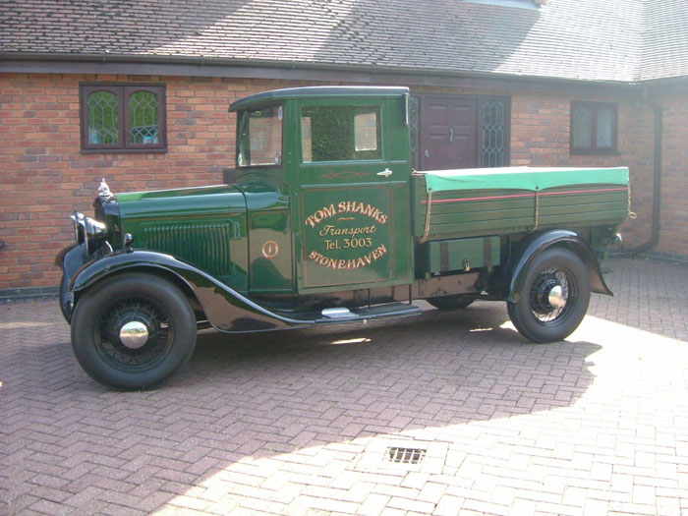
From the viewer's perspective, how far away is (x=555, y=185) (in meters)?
6.64

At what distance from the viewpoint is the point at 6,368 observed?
596 cm

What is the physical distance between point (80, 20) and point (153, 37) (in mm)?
976

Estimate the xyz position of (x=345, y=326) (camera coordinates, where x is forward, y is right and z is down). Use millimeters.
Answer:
(7406, 15, 709)

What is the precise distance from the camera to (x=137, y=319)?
5.20 metres

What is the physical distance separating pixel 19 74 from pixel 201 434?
21.2ft

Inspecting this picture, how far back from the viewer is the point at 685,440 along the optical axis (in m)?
4.29

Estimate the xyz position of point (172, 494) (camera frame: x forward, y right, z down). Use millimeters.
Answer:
(3617, -863, 1192)

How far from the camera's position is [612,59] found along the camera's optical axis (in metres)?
13.0

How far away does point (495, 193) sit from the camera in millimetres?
6387

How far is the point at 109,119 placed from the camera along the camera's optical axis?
941 cm

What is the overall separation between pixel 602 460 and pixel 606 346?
2.71 m

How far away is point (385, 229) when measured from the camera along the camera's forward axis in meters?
6.09

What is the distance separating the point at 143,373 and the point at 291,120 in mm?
2289

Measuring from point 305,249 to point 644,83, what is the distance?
8759 millimetres

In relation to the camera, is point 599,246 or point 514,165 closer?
point 599,246

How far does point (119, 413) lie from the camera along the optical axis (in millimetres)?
4785

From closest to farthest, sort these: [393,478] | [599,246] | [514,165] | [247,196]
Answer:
[393,478], [247,196], [599,246], [514,165]

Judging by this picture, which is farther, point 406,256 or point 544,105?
point 544,105

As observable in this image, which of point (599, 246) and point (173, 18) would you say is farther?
point (173, 18)

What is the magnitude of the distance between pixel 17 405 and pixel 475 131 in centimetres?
858

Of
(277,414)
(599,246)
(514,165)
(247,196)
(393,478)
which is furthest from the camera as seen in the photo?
(514,165)

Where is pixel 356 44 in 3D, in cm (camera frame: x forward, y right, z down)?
(1083, 19, -321)
